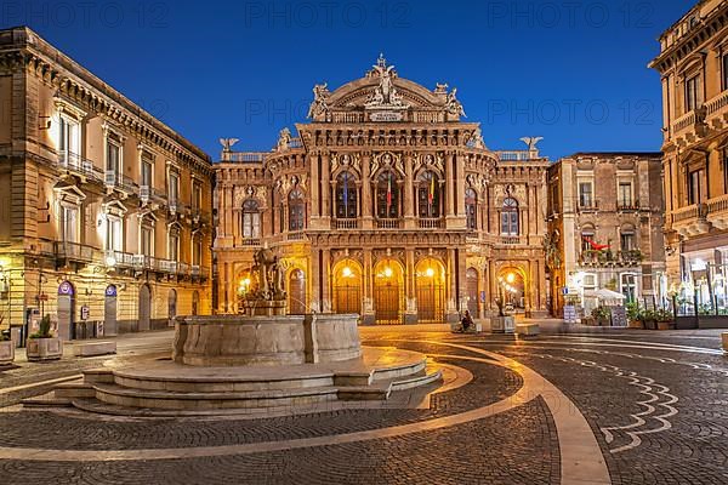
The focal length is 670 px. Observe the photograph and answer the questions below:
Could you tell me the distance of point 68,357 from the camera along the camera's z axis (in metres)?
22.8

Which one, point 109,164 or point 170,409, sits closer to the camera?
point 170,409

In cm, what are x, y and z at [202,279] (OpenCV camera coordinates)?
(-1206, 276, 4994)

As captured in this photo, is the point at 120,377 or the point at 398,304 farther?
the point at 398,304

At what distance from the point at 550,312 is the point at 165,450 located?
1851 inches

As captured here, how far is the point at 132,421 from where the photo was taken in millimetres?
10648

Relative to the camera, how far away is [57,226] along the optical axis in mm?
30500

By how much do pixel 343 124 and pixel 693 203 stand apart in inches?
850

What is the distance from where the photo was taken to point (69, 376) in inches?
666

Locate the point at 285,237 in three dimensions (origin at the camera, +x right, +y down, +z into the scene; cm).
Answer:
(-542, -38, 4644)

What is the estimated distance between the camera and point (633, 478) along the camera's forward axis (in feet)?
22.7

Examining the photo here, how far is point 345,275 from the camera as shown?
145 feet

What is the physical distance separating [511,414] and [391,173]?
34587mm

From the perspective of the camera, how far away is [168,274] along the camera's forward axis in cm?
4334

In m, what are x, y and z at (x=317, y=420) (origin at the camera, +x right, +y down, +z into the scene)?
(-0.72, 2.76, 10.41)

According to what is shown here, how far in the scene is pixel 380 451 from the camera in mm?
8242

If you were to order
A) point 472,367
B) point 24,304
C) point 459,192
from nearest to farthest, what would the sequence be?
point 472,367
point 24,304
point 459,192

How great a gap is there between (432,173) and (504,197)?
860cm

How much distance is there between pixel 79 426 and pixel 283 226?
123 ft

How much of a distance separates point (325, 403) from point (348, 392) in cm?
47

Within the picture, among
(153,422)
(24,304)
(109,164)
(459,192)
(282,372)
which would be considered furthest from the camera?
(459,192)

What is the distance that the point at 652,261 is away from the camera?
160 feet

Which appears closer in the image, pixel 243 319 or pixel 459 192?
pixel 243 319
